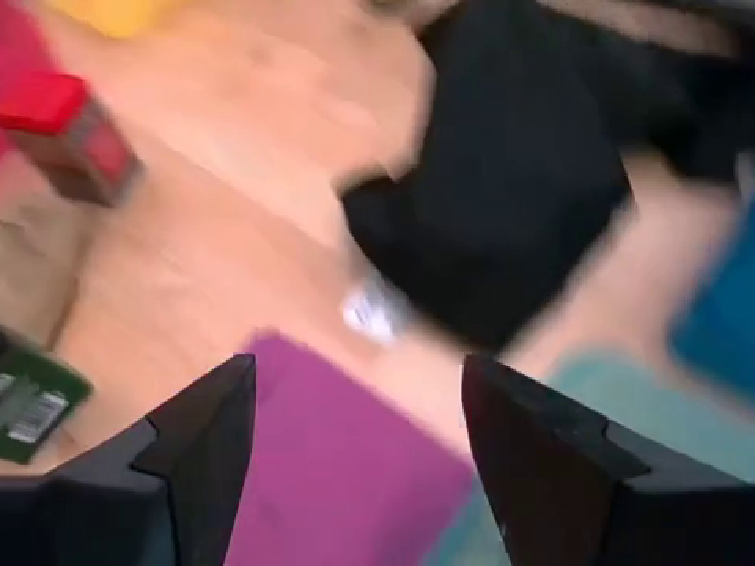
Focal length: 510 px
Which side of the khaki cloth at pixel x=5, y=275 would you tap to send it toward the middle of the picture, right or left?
left
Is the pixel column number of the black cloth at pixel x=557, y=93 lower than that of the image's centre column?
no
